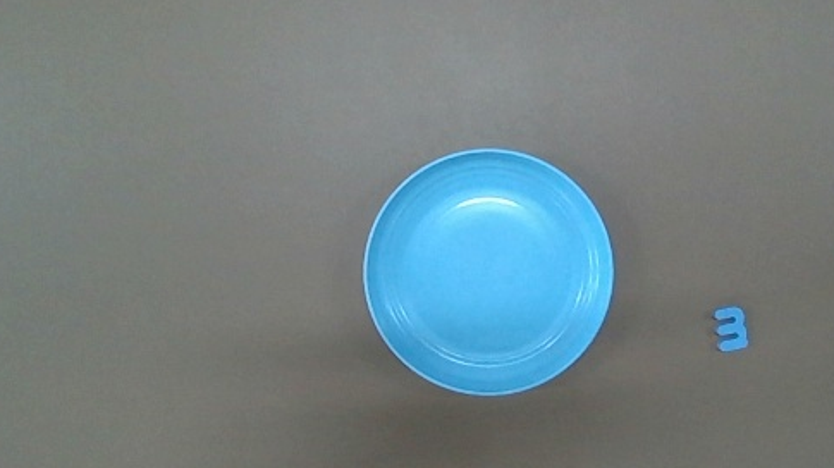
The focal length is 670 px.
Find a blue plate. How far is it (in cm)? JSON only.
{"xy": [489, 255], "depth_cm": 55.0}
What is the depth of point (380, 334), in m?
0.533
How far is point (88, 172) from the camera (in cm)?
54.8
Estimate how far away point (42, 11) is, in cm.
53.6
